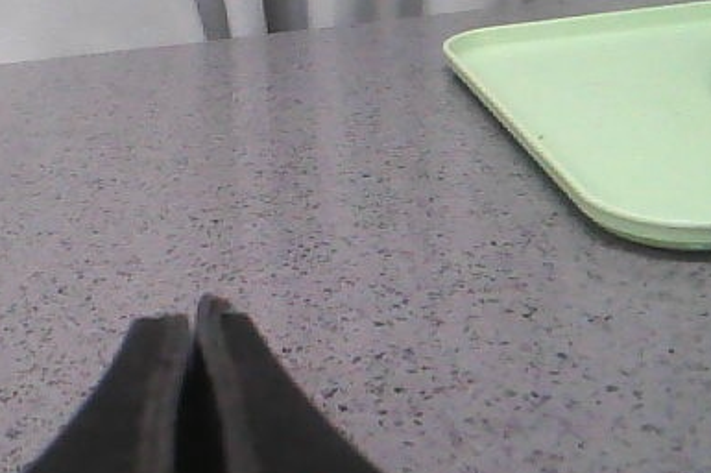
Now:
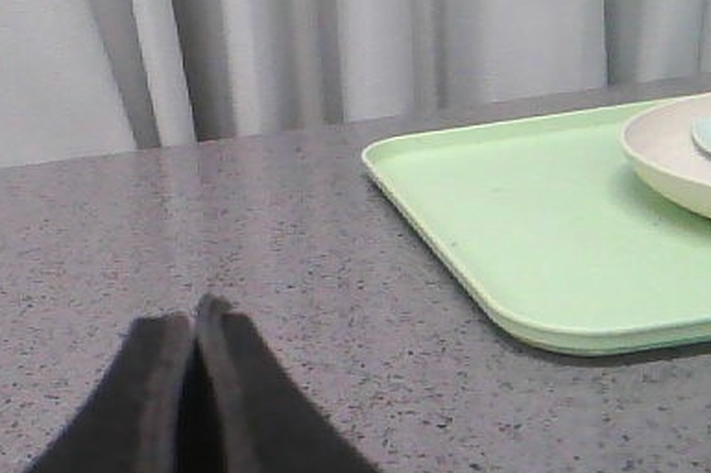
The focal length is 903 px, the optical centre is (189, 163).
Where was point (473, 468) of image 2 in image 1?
[560, 357]
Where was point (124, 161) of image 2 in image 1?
[194, 51]
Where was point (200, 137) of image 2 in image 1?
[271, 28]
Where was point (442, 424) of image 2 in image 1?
[527, 313]
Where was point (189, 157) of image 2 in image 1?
[260, 49]
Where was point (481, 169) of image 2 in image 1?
[571, 62]
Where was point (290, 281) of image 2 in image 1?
[366, 171]
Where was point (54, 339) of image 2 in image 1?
[125, 220]
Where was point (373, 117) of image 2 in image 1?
[456, 9]
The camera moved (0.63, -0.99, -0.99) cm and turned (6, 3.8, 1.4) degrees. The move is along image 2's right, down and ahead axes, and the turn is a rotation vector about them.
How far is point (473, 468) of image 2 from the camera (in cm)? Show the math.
Match in image 1: (560, 357)
Lens distortion: small
Corrected for the turn = (560, 357) rotated by (-6, -3.8, -1.4) degrees = (507, 444)
Shift in x = 507 - 473 = 34 px
Pixels from centre = 507 - 189 = 318 px
Depth = (focal length * move right - pixels from centre * move ahead) / shift = (903 * 0.63 - 318 * (-0.99)) / 34 = (568.89 - (-314.82)) / 34 = 883.71 / 34 = 26.0 cm
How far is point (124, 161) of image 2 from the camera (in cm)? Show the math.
Match in image 1: (194, 51)
Lens distortion: small
Corrected for the turn = (194, 51) rotated by (-6, -3.8, -1.4) degrees = (133, 147)
Shift in y = 147 - 161 = -14 px
Pixels from centre = 147 - 163 = -16 px
Depth = (focal length * move down - pixels from centre * move ahead) / shift = (903 * (-0.99) - (-16) * (-0.99)) / (-14) = (-893.97 - 15.84) / (-14) = -909.81 / (-14) = 65.0 cm
